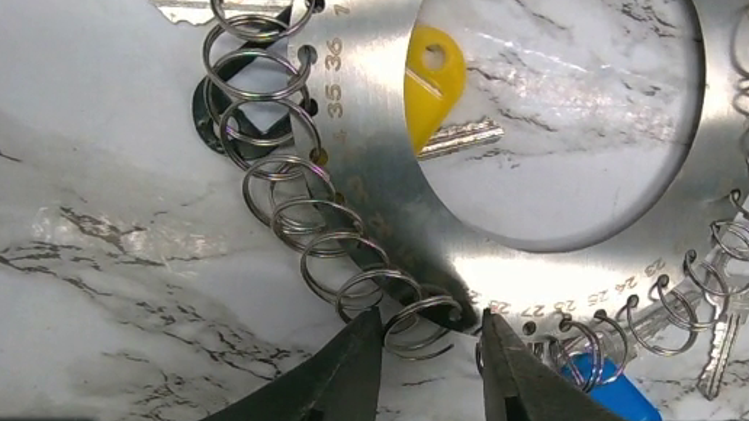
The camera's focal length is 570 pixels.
Looking at this image, is the stray blue key at pixel 617,397 placed to the right or the left of the yellow key at pixel 437,70?
Right.
Toward the stray blue key at pixel 617,397, does the yellow key at pixel 437,70 need to move up or down in the image?
Down.
